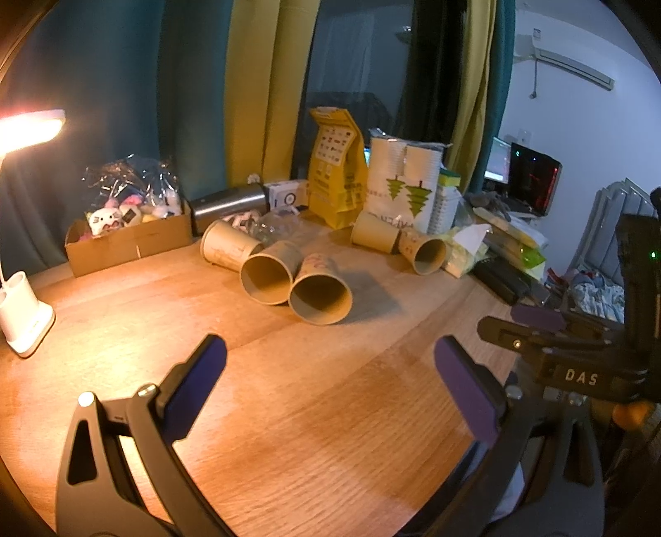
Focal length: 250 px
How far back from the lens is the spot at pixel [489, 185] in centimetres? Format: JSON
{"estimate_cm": 146.0}
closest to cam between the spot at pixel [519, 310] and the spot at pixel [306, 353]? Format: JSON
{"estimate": "spot at pixel [519, 310]"}
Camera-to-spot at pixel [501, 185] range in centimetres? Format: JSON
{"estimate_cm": 145.9}
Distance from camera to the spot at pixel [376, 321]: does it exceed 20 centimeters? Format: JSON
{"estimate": true}
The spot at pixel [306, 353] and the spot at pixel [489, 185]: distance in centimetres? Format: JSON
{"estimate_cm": 180.0}
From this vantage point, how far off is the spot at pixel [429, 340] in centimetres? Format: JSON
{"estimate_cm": 30.3}
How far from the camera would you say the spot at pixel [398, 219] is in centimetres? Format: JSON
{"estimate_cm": 48.7}
